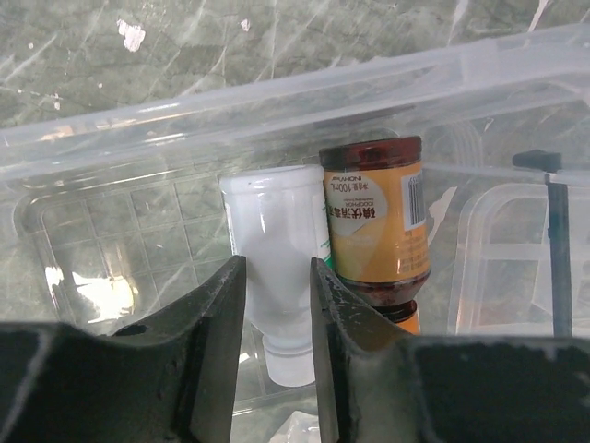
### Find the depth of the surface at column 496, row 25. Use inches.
7.1 inches

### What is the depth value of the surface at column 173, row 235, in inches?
7.3 inches

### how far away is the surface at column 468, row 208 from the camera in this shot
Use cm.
19.8 centimetres

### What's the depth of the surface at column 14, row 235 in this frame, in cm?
17.9 centimetres

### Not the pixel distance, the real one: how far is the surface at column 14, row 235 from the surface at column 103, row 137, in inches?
2.7 inches

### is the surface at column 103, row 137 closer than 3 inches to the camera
no

